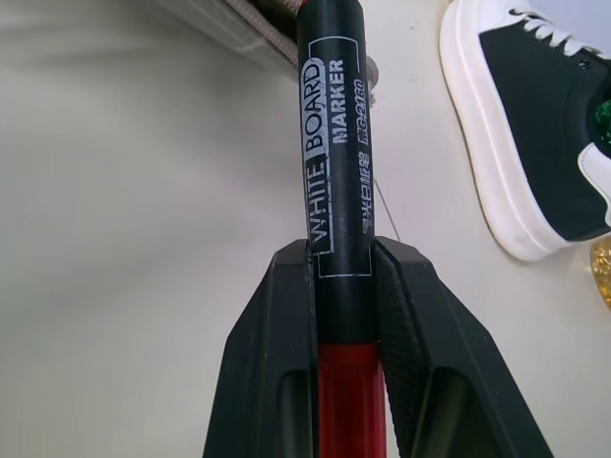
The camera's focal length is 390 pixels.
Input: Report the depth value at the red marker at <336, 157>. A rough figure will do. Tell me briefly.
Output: 91mm.
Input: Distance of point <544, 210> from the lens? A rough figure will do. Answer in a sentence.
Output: That's 294mm.
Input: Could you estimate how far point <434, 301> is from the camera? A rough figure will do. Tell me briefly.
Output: Around 68mm.
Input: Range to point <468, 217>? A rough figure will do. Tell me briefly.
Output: 305mm.
